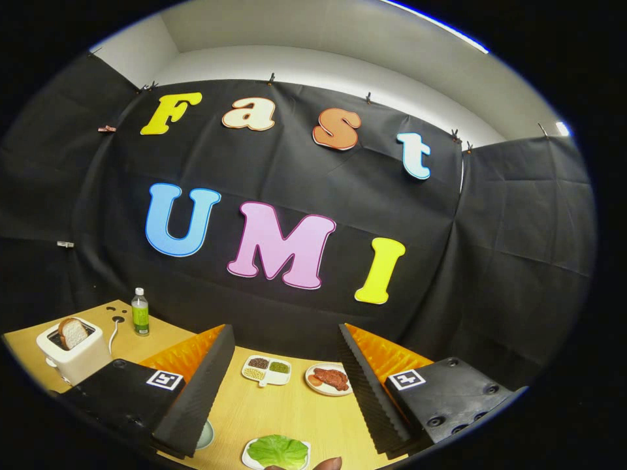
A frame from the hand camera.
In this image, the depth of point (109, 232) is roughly 25.1 inches.
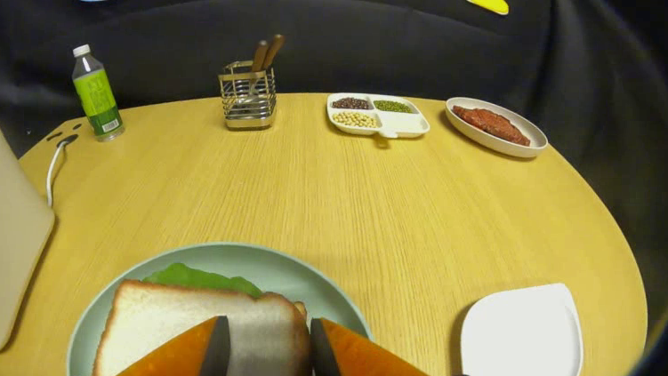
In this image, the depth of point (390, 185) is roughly 12.8 inches.
